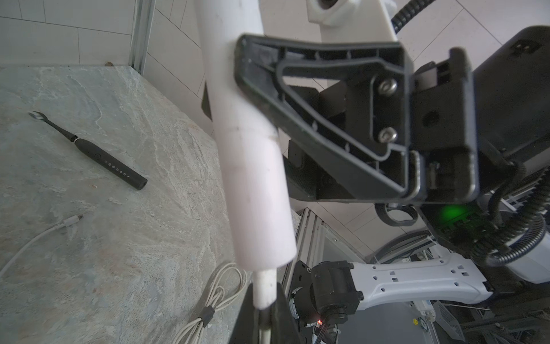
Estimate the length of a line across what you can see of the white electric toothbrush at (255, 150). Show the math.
True span: about 2.3 cm
Opposite edges: (218, 156), (279, 147)
Span in pixels = sqrt((279 - 218)^2 + (156 - 147)^2) = 62 px
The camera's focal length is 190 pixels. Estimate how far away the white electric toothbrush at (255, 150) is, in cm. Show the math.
Distance = focal length * true span / span in pixels = 190 * 2.3 / 62 = 7.0 cm
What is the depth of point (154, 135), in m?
0.472
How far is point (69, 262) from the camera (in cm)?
26.0
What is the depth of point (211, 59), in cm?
6.7
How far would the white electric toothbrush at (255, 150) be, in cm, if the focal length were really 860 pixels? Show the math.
Distance = focal length * true span / span in pixels = 860 * 2.3 / 62 = 31.9 cm
